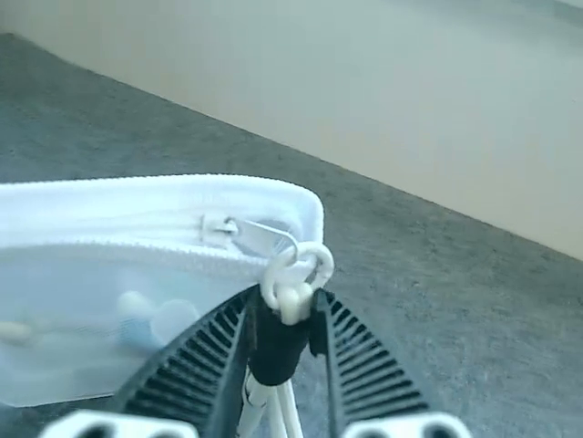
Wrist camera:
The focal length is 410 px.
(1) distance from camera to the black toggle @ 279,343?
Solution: 12.1cm.
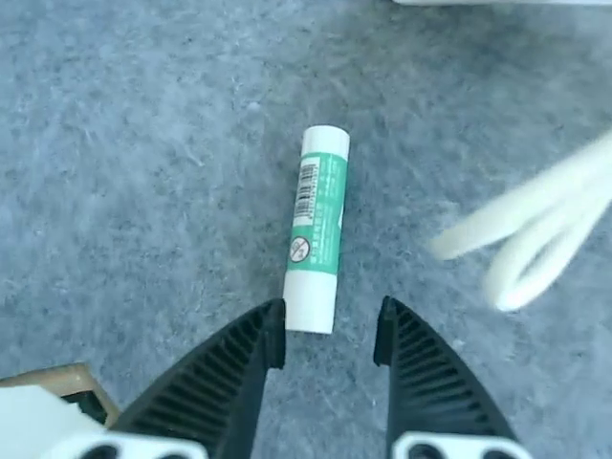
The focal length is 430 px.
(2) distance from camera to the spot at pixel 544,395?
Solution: 14.7cm.
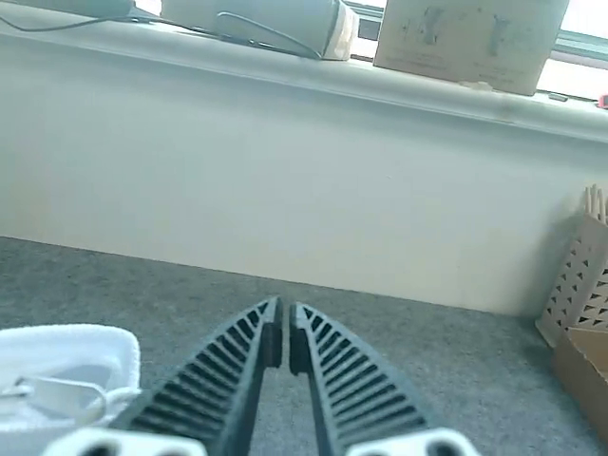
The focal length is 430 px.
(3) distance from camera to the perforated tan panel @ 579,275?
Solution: 46.9cm.
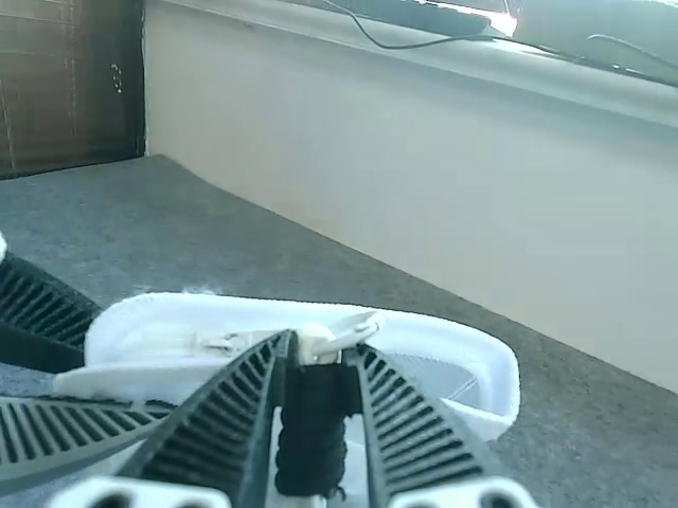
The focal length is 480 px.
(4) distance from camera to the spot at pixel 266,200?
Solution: 65.3cm.
